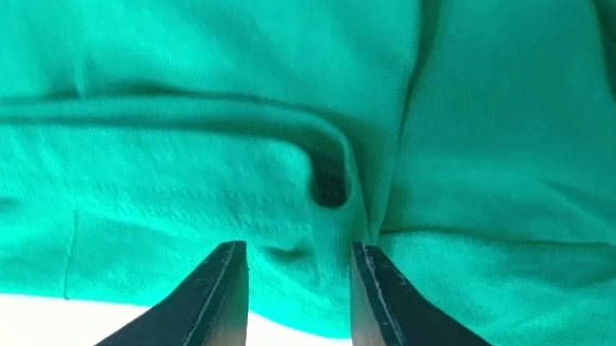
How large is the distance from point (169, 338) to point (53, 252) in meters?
0.173

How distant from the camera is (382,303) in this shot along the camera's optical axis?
10.2 cm

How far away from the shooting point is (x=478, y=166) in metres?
0.150

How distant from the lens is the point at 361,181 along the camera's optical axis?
0.165 meters

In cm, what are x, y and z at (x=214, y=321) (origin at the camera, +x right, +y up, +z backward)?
(-1.3, -2.1, -9.5)

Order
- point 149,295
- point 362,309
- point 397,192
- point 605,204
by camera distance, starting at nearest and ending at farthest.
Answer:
point 362,309 → point 605,204 → point 397,192 → point 149,295

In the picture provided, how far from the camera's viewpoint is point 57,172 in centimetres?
20.3

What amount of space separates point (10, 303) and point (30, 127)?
0.126 meters

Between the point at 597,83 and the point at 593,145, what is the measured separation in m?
0.012

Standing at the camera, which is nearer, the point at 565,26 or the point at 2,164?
the point at 565,26

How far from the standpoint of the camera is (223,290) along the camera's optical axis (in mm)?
109

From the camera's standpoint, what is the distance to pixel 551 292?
15.0 cm

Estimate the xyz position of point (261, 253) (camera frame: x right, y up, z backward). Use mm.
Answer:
(-13, -22, -185)

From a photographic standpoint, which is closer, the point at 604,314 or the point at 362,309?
the point at 362,309

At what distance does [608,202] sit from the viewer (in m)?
0.134

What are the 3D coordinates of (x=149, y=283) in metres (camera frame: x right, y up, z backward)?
(-0.054, -0.038, -0.232)

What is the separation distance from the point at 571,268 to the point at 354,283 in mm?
51

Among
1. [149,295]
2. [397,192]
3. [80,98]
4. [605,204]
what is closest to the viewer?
[605,204]

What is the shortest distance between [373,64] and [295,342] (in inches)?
4.46

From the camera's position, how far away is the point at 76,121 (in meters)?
0.195

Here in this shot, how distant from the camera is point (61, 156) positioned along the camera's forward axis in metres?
0.199

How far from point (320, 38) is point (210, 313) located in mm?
80
